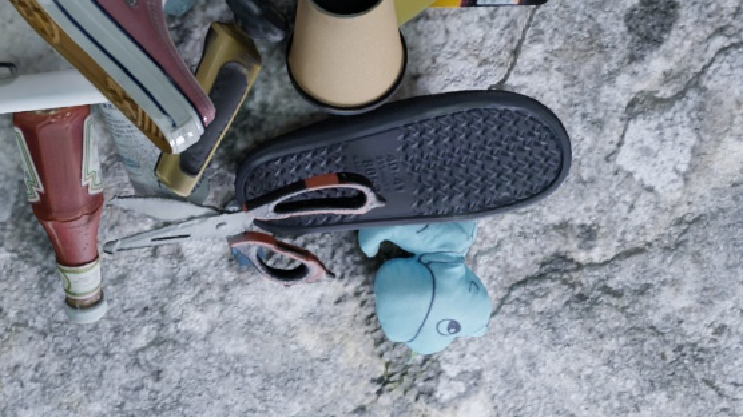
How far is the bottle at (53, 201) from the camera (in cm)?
95.5
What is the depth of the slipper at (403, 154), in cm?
99.7
